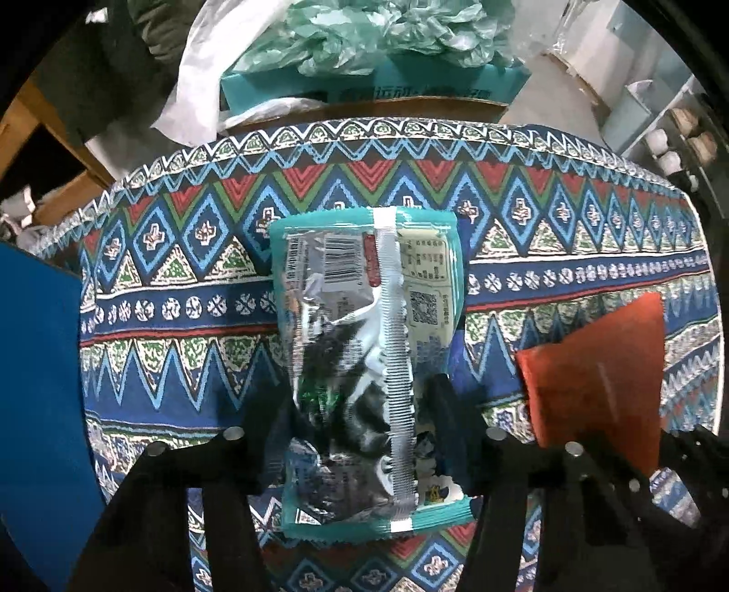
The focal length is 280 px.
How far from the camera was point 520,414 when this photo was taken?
0.433 ft

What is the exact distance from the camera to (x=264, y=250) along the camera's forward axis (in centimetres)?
13.6

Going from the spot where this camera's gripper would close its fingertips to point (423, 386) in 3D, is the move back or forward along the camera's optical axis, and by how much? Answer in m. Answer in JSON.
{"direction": "back", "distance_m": 0.022}

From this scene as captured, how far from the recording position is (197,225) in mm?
130

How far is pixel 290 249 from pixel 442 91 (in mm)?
273

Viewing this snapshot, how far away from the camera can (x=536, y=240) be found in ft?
0.475

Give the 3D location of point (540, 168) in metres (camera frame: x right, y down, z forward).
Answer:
(0.117, -0.091, 0.140)

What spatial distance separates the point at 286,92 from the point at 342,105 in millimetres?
62

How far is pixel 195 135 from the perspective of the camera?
0.707ft

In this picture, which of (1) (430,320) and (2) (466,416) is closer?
(2) (466,416)

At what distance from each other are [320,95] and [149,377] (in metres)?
0.274

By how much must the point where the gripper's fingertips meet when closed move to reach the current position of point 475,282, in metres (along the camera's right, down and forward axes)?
(0.061, -0.048, 0.011)

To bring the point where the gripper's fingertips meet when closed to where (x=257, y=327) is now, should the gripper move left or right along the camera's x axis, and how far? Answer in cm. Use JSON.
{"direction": "left", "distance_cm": 5.1}

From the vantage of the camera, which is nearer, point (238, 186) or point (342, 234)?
point (342, 234)

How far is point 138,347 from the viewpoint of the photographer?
0.112m

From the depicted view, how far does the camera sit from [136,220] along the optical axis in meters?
0.123

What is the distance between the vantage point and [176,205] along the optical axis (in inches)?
5.06

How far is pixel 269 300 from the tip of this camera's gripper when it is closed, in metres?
0.059

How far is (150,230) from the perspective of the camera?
0.406ft

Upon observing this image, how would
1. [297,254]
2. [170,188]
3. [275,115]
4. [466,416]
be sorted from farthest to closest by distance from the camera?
[275,115], [170,188], [297,254], [466,416]

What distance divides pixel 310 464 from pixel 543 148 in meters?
0.226

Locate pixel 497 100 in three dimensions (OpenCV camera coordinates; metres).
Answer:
(0.170, -0.260, 0.251)

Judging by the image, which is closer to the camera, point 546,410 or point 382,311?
point 382,311

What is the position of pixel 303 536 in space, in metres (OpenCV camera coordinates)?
(-0.026, 0.102, 0.091)

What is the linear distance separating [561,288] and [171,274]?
0.748ft

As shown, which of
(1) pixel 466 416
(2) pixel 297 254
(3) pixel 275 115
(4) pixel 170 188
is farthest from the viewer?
(3) pixel 275 115

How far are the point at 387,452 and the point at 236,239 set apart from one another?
124 millimetres
